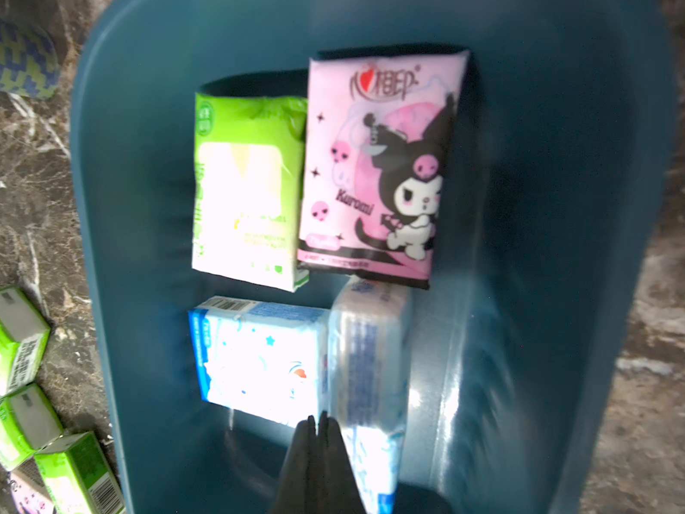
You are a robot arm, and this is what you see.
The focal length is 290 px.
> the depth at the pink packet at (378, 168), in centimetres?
10.1 cm.
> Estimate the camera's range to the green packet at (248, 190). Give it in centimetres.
11.4 cm.
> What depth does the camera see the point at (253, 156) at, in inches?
4.4 in.
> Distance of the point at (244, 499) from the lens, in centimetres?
16.6 cm.
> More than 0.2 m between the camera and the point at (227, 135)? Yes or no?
No.
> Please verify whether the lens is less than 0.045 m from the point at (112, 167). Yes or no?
No.
